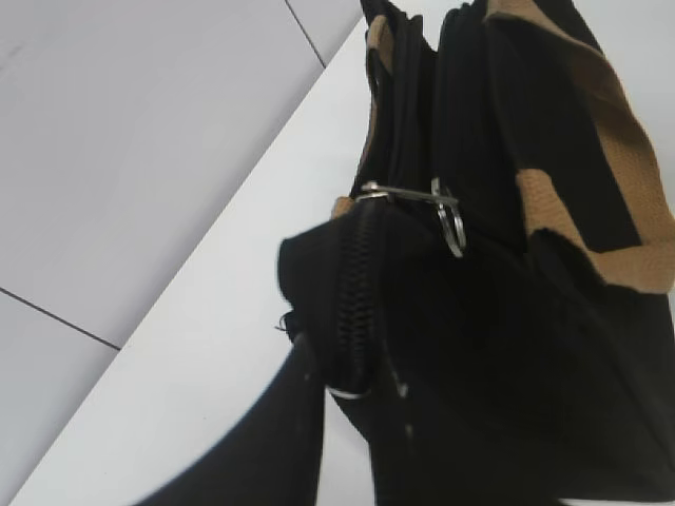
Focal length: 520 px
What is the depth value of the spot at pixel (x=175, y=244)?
Somewhere near 0.542 m.
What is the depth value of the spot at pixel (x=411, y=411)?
Somewhere near 0.084 m.
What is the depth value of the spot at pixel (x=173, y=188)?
Somewhere near 0.520 m.
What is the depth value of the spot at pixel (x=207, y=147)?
Somewhere near 0.536 m.
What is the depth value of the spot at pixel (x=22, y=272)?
Somewhere near 0.431 m.
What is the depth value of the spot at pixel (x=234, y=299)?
Somewhere near 0.489 m.
